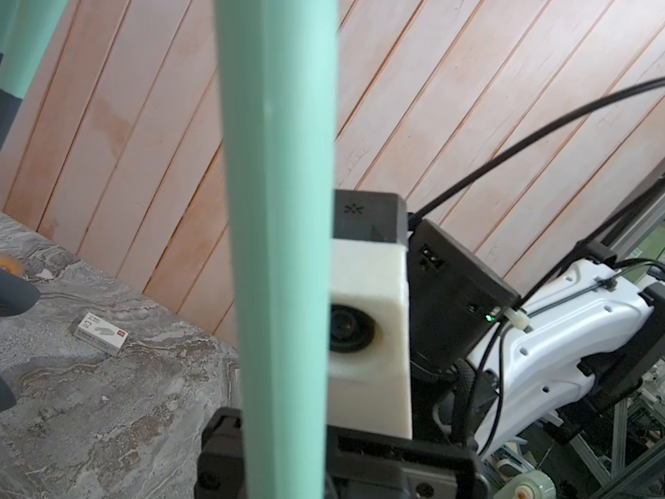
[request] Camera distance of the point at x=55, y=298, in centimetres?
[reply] About 49.5 centimetres from the camera.
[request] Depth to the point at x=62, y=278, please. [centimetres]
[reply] 52.7 centimetres, roughly.
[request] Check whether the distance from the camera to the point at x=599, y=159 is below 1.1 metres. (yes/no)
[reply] yes
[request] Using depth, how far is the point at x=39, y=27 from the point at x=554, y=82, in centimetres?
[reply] 64.1 centimetres or so.
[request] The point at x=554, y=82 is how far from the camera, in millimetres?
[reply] The depth is 622 millimetres.
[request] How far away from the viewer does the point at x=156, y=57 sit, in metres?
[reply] Roughly 0.560 metres from the viewpoint.
